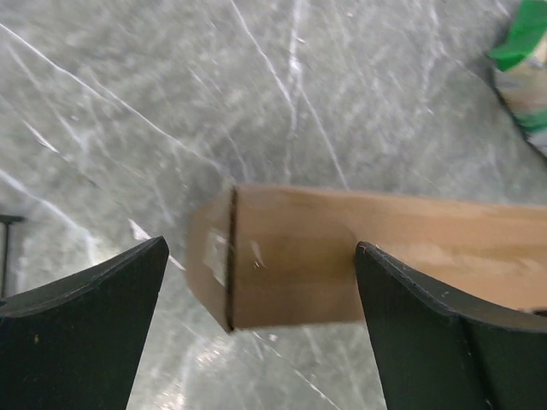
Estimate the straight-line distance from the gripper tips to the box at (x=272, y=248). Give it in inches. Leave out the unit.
0.3
